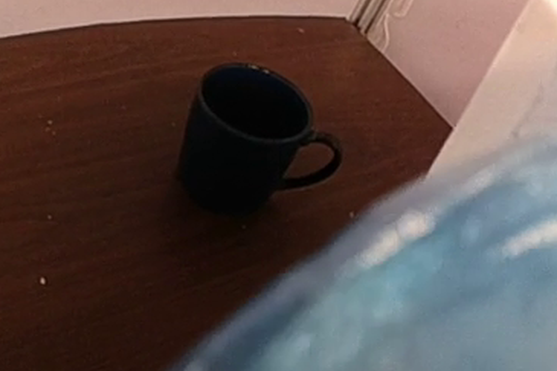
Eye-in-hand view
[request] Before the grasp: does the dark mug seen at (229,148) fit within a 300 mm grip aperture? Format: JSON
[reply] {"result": true}
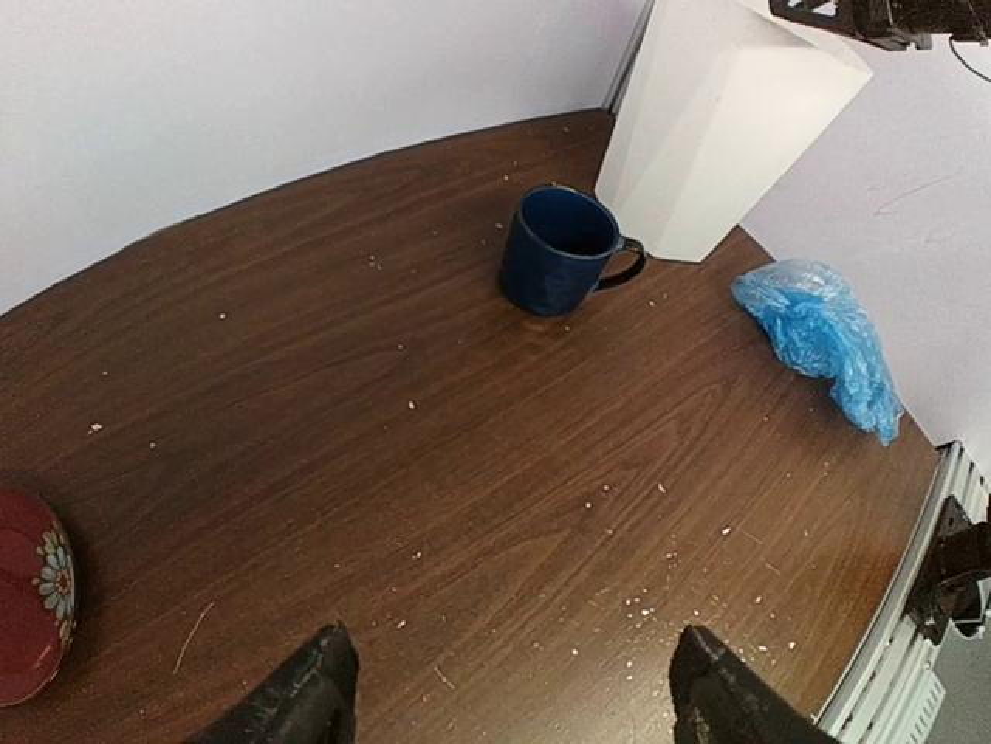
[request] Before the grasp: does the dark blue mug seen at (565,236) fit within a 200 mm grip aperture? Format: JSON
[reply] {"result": true}
